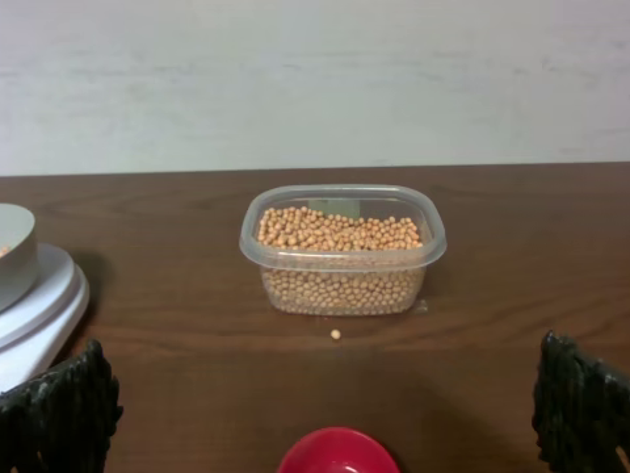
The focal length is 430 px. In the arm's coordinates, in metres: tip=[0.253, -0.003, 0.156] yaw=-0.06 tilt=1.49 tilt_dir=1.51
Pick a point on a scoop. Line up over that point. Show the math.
Scoop: at (335, 451)
Spot straight below the gripper: below the picture
Gap right in the picture ≈ 0.004 m
Gap up in the picture ≈ 0.073 m
Picture right, in the arm's axes = (cos(yaw), sin(yaw)) = (cos(-0.06), sin(-0.06)) = (0.998, -0.060)
Picture up, in the arm's axes = (-sin(yaw), cos(yaw)) = (0.060, 0.998)
Move = gap right × picture right + gap up × picture up = 0.004 × (0.998, -0.060) + 0.073 × (0.060, 0.998) = (0.008, 0.073) m
Target = tip + move = (0.253, -0.003) + (0.008, 0.073) = (0.261, 0.070) m
Length of the move = √(0.008² + 0.073²) = 0.073 m
Lined up already (within 0.02 m)? 0.073 ≥ 0.02, so no
